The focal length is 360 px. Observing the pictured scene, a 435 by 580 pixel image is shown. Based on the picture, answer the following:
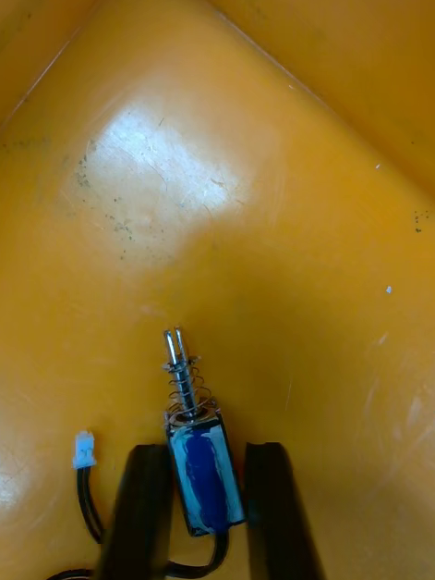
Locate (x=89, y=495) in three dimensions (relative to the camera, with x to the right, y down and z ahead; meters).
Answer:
(-0.038, 0.060, 0.106)

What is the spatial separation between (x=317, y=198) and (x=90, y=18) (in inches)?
3.23

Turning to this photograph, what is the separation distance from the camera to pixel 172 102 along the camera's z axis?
101 mm

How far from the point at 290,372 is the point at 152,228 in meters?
0.058

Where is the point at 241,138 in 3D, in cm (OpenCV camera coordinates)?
(0.7, -4.3, 10.3)

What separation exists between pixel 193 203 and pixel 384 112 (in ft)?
0.180

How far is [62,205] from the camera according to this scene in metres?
0.102

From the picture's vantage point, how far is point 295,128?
0.338 ft

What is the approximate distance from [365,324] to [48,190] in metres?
0.099

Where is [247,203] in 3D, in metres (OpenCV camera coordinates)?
(0.009, -0.025, 0.104)

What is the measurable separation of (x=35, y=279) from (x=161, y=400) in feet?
0.164

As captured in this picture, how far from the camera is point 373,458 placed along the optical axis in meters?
0.109

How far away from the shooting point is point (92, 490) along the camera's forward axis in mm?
106

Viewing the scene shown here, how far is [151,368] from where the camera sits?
0.105 meters

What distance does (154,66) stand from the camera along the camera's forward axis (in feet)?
0.330

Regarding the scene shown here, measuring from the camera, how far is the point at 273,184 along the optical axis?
0.104 metres

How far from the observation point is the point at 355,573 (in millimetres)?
111

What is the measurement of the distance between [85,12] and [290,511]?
0.137 m
